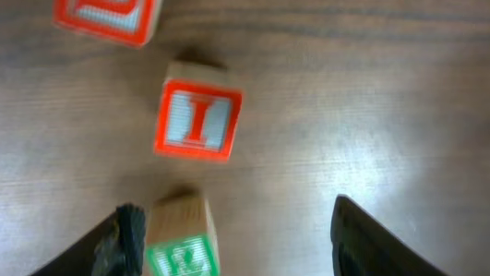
<question>Looking at this image, would you say the wooden cube at pixel (181, 240) sits more than 3cm from the gripper's fingertips in a direct line? Format: JSON</question>
<answer>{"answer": true}</answer>
<question>I need the image direction: is the block at pixel (201, 95) up or down from the wooden cube at pixel (181, 240) in this shot? Format: JSON</question>
<answer>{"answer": "up"}</answer>
